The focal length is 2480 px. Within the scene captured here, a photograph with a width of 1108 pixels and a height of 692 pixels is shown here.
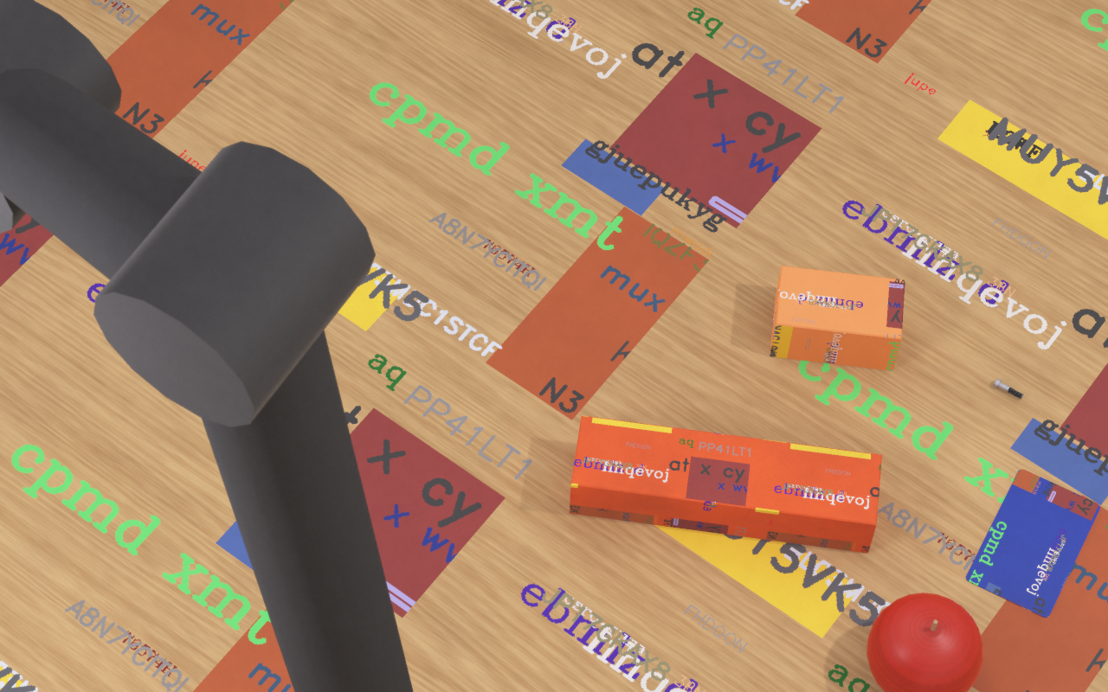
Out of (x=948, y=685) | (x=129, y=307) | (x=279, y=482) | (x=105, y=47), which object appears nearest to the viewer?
(x=129, y=307)

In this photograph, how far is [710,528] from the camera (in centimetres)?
149.4

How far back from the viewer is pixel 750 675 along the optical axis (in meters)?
1.45

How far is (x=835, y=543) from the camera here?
4.882 feet

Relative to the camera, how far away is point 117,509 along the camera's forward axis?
1.50m

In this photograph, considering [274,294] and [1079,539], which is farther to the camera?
[1079,539]

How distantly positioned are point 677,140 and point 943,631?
408 millimetres

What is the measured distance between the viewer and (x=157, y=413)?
1534 mm

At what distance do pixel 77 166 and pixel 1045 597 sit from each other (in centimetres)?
79.6

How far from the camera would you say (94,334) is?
5.123 feet

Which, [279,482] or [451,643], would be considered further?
[451,643]

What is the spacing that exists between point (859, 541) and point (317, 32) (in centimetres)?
51.7

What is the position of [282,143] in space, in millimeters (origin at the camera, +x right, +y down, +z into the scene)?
(-179, -134, 1638)

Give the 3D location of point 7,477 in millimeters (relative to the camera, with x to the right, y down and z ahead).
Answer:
(-333, 80, 1510)

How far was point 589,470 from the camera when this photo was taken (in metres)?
1.47

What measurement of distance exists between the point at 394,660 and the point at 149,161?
27.4cm

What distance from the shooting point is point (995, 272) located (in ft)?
5.24
